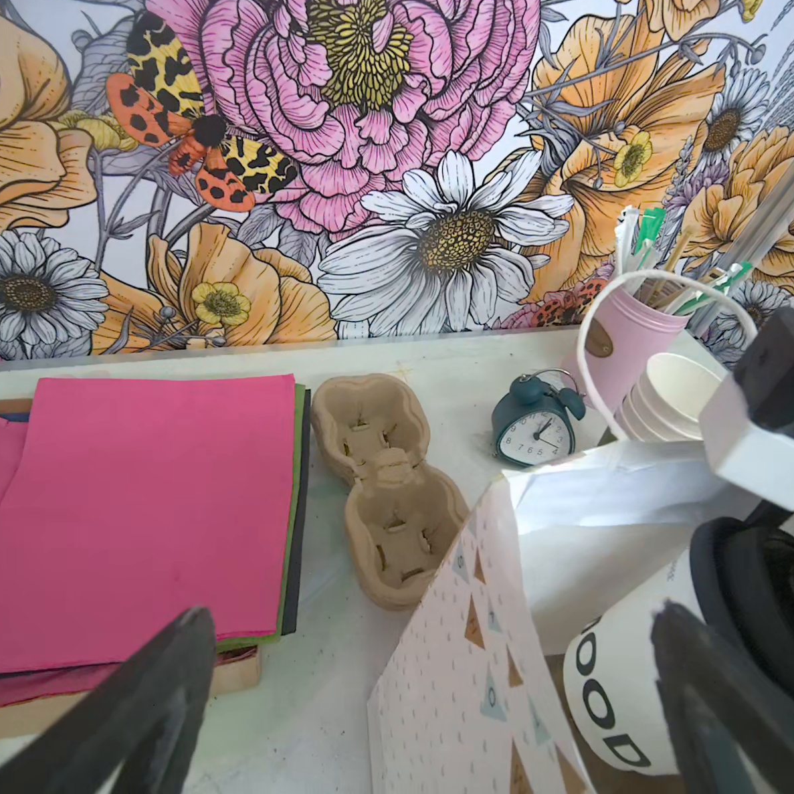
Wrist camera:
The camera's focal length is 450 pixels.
Q: lateral offset of the teal alarm clock at (537, 429) from the end effector's fingertips. [mm] 114 millimeters right.
Would the teal alarm clock at (537, 429) remain out ahead of the end effector after it moves 800 millimeters forward? No.
